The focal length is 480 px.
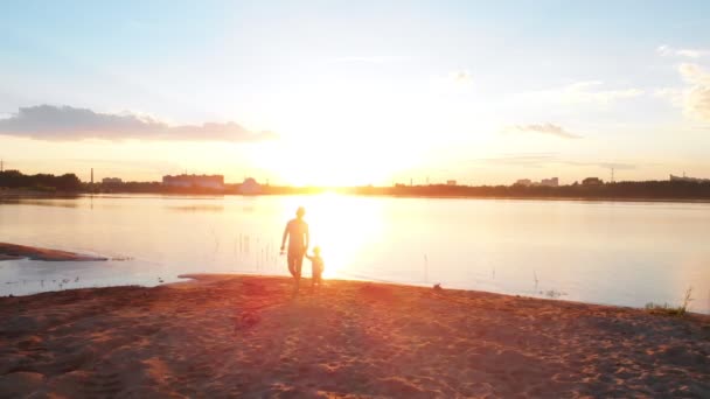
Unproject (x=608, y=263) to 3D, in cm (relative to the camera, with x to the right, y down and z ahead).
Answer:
(1486, 372, 2794)

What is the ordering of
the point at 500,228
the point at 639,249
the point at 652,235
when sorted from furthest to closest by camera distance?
the point at 500,228 > the point at 652,235 > the point at 639,249

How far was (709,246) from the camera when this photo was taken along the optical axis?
35156 mm

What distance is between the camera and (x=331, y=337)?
32.0 feet

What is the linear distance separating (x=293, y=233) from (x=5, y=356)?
22.8 ft

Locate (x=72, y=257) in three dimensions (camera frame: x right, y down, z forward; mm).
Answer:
(-14649, 3002, 24797)

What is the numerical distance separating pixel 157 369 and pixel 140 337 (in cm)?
186

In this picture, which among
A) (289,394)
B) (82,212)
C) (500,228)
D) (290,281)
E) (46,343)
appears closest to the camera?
(289,394)

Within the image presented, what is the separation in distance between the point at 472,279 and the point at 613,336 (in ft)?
41.6

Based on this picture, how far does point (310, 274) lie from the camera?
2247 cm

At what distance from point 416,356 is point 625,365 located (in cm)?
369

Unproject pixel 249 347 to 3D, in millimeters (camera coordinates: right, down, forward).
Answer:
(-2001, 2797, 9039)

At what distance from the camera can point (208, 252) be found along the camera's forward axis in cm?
2992

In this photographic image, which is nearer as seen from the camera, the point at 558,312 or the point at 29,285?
the point at 558,312

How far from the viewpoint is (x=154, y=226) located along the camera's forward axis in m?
45.2

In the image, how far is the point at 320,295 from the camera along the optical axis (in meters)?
13.9

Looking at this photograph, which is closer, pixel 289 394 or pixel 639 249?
pixel 289 394

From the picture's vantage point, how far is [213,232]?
41562 mm

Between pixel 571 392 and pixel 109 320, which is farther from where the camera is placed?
pixel 109 320

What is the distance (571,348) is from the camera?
947 centimetres

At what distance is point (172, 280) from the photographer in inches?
777

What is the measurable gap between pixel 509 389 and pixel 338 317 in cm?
472

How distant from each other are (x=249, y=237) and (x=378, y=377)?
32.3m
